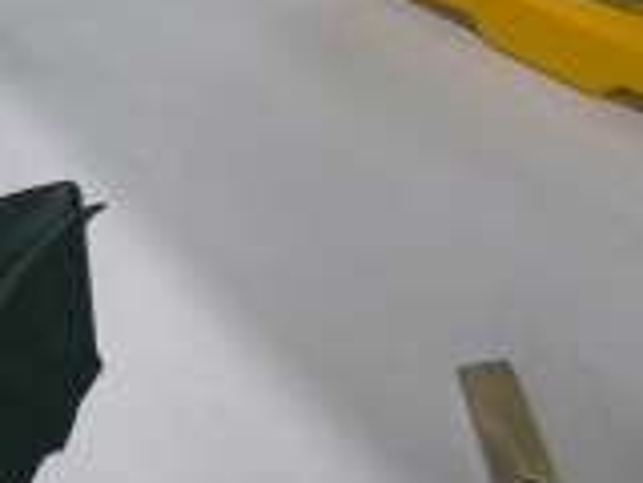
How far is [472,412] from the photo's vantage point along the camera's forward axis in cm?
19.3

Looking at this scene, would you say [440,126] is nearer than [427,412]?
No

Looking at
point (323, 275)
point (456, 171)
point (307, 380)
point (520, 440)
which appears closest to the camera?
point (520, 440)

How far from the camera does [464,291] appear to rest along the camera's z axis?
0.222 metres

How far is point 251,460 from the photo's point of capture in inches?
7.53

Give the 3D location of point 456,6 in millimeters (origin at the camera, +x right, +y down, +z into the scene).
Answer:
(48, -84, 310)

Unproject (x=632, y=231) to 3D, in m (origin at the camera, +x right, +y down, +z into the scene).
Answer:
(0.083, -0.003, 0.231)

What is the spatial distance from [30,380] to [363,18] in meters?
0.268

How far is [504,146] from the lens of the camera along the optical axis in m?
0.264

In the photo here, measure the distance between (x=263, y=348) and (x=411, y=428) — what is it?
0.141ft

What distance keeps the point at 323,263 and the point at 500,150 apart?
0.227 ft

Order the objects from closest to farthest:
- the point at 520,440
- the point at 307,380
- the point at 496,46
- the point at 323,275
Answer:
the point at 520,440
the point at 307,380
the point at 323,275
the point at 496,46

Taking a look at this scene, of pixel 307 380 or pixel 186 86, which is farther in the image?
pixel 186 86

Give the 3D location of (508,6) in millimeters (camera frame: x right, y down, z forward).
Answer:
(62, -78, 287)

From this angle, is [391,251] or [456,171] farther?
[456,171]

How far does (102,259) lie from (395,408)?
0.096 meters

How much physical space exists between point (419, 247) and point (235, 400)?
0.066 meters

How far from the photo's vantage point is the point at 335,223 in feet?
0.807

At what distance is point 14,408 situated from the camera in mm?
81

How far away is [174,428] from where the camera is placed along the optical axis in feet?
0.656

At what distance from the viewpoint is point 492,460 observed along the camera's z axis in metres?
0.183

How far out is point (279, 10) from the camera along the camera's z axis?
1.124 feet

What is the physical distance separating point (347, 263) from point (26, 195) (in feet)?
0.469
